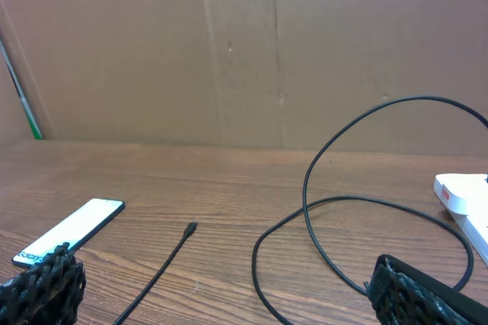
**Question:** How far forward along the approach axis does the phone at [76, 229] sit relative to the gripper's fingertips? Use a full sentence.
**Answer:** Along the tool axis, the phone at [76, 229] sits beyond the tool tip by 11.2 in.

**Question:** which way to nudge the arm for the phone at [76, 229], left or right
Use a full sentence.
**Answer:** The phone at [76, 229] is positioned to the gripper's left.

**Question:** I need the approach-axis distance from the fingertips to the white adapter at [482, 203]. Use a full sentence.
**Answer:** Measured along the approach axis, the fingertips are short of the white adapter at [482, 203] by 8.5 in.

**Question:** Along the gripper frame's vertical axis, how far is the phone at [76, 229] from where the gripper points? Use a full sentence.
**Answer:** The gripper's vertical error to the phone at [76, 229], expressed in its own frame, is 8.1 in down.

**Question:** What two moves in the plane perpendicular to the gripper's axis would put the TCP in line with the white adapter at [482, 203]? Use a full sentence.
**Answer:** To center the white adapter at [482, 203] on the tool axis, the gripper moves 11.3 in right and 4.4 in down.

